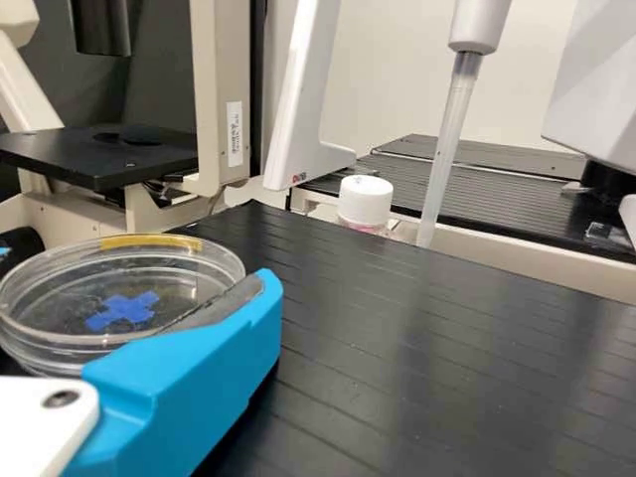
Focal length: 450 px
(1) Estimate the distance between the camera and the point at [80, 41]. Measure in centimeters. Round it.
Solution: 39
